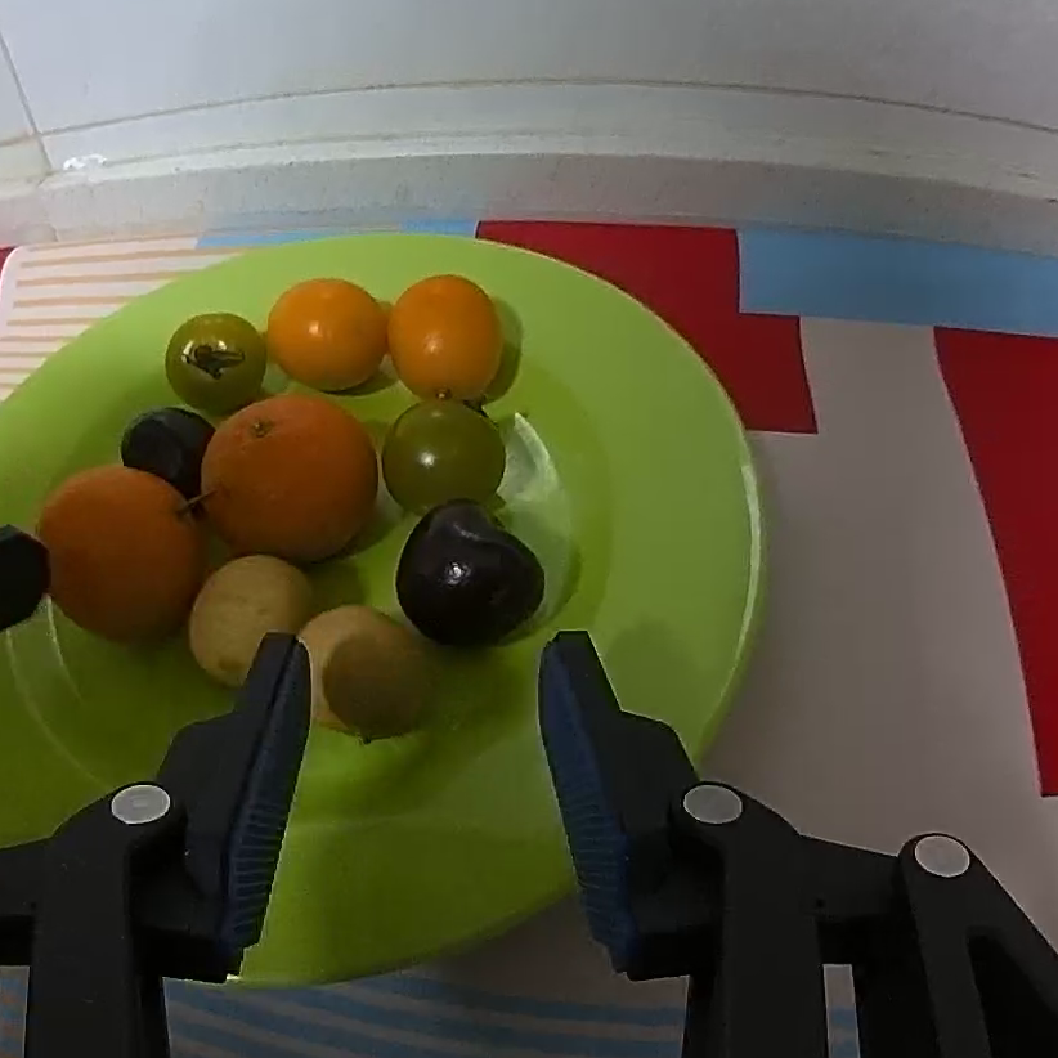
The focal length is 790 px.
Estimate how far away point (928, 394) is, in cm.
20.0
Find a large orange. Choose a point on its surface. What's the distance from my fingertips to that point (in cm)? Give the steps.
Where the fingertips would meet: at (430, 659), depth ≈ 12.9 cm
Large orange: at (286, 465), depth ≈ 17.1 cm
Ahead = object depth − fingertip depth = 17.1 − 12.9 = 4.2 cm
Right of the fingertips ≈ -3.1 cm
Down from the fingertips ≈ -3.1 cm
Total distance = √(ahead² + right² + down²) = √(4.2² + (-3.1)² + (-3.1)²) = 6.1 cm
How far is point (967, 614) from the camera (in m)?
0.15
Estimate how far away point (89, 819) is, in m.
0.07
